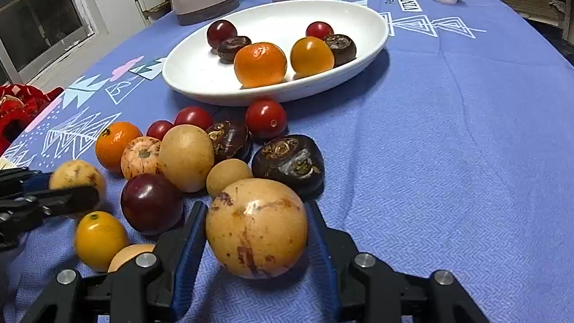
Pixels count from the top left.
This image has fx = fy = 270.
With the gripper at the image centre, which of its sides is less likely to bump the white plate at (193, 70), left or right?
Right.
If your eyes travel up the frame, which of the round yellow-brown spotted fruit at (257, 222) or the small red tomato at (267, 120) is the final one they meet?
The small red tomato.
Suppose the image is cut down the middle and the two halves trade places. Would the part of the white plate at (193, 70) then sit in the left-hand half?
No.
